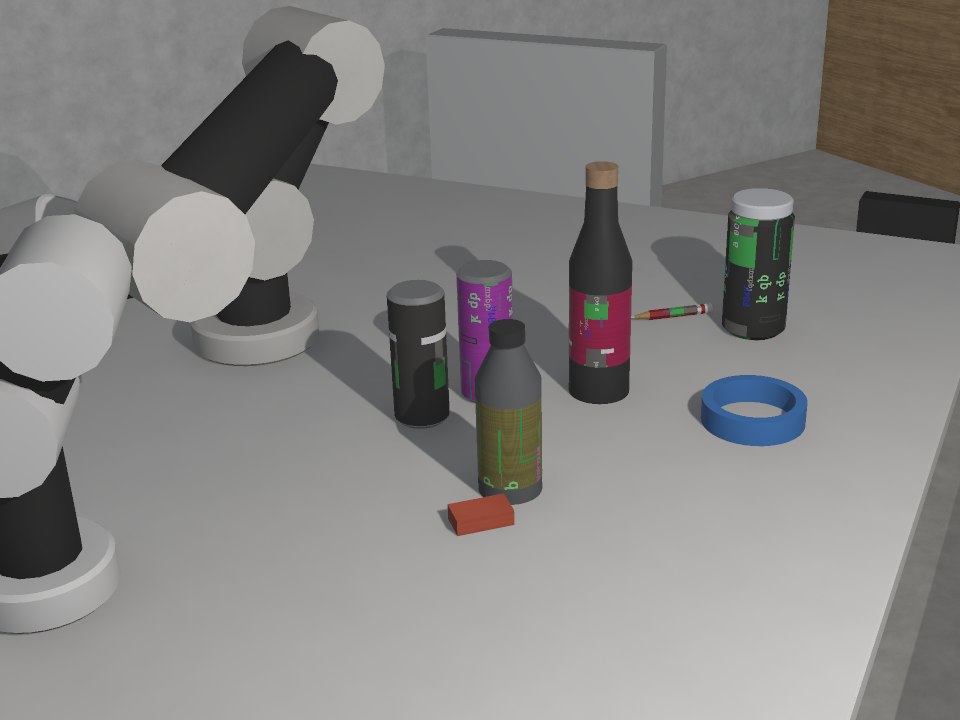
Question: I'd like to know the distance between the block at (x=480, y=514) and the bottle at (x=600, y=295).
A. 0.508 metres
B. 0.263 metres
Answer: B.

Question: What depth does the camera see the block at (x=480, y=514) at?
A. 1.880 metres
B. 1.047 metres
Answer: B.

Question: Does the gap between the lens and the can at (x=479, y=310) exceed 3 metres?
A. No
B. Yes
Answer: A.

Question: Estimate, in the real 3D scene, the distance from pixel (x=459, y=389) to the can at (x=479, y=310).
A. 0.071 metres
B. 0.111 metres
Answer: B.

